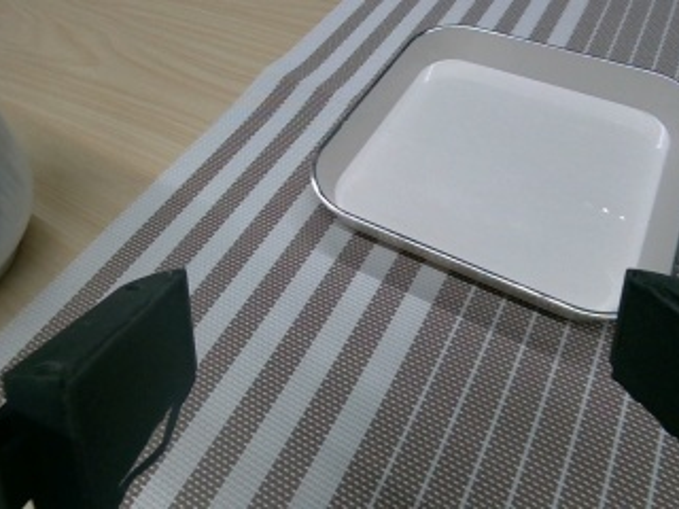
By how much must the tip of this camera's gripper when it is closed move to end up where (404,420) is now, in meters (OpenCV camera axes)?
(0.008, 0.052, 0.048)

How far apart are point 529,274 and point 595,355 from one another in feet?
0.128

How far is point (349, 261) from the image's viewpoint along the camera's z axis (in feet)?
0.652

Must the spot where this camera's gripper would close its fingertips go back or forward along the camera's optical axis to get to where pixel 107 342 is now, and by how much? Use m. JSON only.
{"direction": "back", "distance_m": 0.048}

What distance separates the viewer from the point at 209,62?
0.290 meters

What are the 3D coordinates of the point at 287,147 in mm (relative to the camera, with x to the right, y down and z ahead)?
(-27, -56, 242)

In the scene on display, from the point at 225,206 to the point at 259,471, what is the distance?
0.393ft

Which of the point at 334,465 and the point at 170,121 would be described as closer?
the point at 334,465

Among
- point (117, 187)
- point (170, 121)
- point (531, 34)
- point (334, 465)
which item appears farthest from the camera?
point (531, 34)

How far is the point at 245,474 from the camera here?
0.509ft

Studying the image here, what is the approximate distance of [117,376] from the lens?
65mm

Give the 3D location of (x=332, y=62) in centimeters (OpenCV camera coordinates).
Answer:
(-0.4, -11.6, 27.9)

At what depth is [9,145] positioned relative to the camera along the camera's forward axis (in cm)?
18.3

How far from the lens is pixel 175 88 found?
278 mm

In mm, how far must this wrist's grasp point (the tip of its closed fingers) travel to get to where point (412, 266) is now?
85

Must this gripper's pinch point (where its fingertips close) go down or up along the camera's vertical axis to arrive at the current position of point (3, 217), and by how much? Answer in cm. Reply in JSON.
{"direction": "up", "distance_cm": 2.0}

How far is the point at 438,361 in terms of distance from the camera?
17.1cm

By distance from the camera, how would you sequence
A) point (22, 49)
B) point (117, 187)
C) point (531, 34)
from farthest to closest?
1. point (22, 49)
2. point (531, 34)
3. point (117, 187)

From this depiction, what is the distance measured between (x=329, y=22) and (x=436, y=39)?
0.274 ft

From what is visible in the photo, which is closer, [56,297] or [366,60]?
[56,297]

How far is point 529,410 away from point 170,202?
181 mm

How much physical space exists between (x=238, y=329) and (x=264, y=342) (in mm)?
12

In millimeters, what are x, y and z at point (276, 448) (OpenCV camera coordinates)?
(-21, 66, 159)

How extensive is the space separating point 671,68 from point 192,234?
0.913ft

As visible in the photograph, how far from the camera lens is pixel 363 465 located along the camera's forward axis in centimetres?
15.3

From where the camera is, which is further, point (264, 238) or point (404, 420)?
point (264, 238)

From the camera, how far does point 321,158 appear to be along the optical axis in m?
0.208
